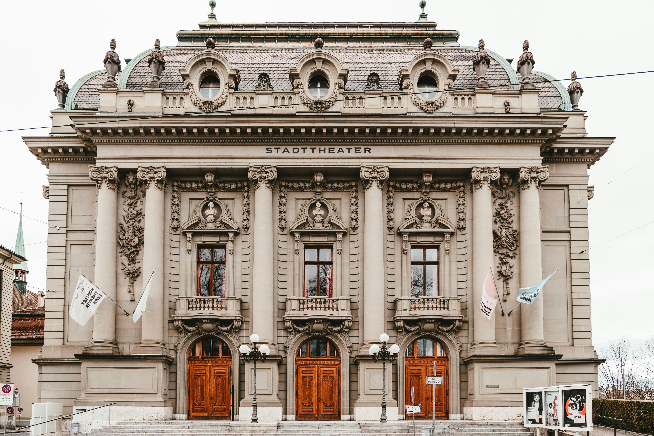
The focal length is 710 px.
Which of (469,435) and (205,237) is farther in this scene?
(205,237)

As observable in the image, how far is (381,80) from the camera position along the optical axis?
1396 inches

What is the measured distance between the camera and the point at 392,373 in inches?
1247

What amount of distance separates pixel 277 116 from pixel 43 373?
15936 mm

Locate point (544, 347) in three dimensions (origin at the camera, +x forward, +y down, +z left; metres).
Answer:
(30.89, 5.66, -9.47)

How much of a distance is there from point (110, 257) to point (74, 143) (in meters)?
6.19

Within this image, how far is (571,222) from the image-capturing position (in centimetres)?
3412

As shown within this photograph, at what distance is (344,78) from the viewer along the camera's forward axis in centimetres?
3347

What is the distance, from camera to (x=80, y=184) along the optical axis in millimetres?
34500

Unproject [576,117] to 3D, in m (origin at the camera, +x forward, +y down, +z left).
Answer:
(35.16, -5.00, -12.38)

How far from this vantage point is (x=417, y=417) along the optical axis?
104 ft

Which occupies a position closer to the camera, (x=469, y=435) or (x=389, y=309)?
(x=469, y=435)

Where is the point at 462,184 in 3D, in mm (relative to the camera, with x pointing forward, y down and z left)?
(33594, -1572, -6439)

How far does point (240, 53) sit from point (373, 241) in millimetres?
13722

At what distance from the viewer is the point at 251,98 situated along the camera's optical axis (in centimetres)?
3325

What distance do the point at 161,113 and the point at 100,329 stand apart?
10.1 m

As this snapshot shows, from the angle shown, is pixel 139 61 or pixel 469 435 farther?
pixel 139 61

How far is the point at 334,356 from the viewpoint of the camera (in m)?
32.2

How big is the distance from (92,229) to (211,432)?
1224 cm

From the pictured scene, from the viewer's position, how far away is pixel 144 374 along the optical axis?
30344mm

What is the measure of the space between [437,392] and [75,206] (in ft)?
63.2
